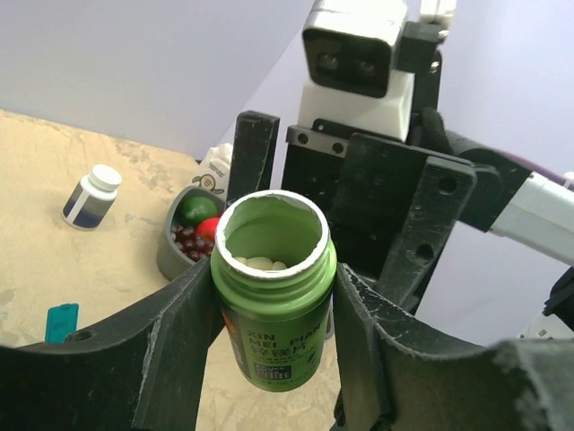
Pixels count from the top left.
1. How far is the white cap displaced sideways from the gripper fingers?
Left 9.6 inches.
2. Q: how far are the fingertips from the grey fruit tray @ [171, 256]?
About 15.6 inches.
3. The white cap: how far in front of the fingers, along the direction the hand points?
About 11.0 inches.
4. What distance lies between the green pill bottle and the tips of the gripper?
About 1.3 inches.
